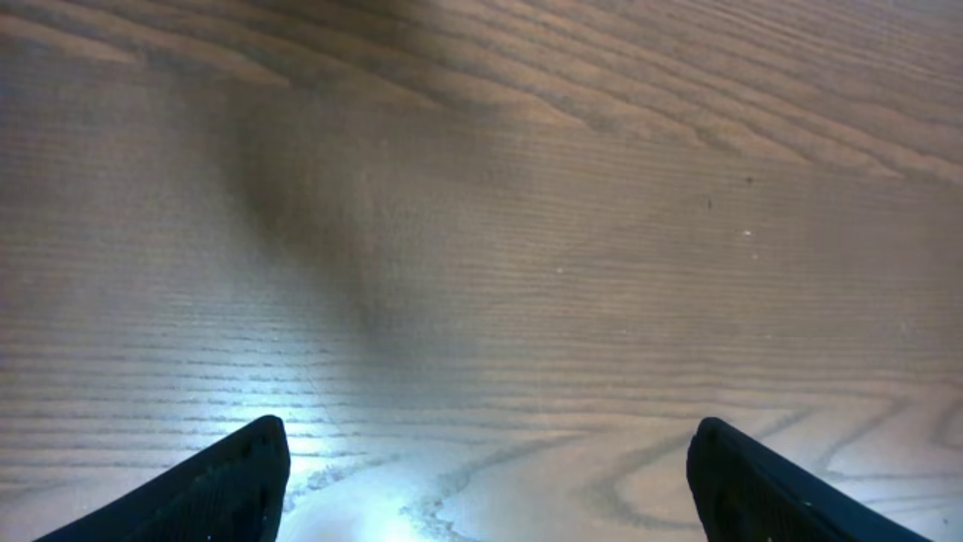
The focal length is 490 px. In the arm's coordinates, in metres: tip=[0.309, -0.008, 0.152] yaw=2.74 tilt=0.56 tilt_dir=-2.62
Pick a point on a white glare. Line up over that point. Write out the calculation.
White glare: pixel (376, 505)
Spot straight below the gripper: (369, 330)
Offset right in the image ≈ 0.004 m
Offset up in the image ≈ -0.092 m
Image right, in the arm's axes = (cos(yaw), sin(yaw)) = (cos(2.74), sin(2.74)) = (-0.920, 0.391)
Image up, in the arm's axes = (-sin(yaw), cos(yaw)) = (-0.391, -0.920)
Move = offset right × image right + offset up × image up = 0.004 × (-0.920, 0.391) + (-0.092) × (-0.391, -0.920) = (0.032, 0.086) m
Target = tip + move = (0.309, -0.008) + (0.032, 0.086) = (0.341, 0.078) m
Distance to move = √(0.032² + 0.086²) = 0.092 m
Already lined up (within 0.02 m)? 0.092 ≥ 0.02, so no
